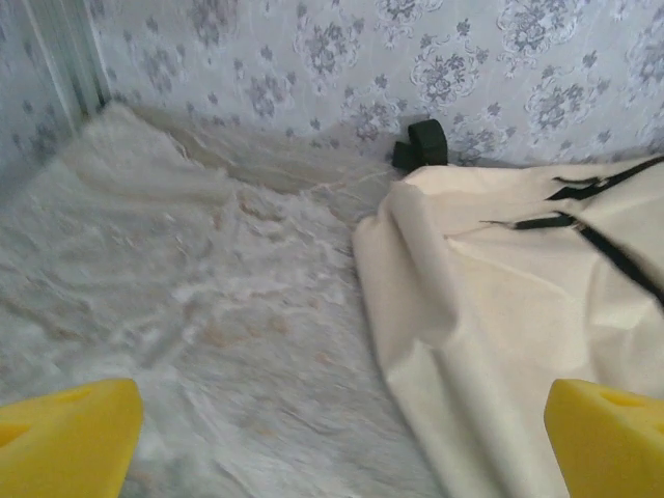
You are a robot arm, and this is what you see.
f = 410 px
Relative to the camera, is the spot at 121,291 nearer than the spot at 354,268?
Yes.
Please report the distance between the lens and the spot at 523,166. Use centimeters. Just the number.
44.5
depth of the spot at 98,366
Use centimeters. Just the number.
26.0
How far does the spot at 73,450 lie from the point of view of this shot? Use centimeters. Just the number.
7.2
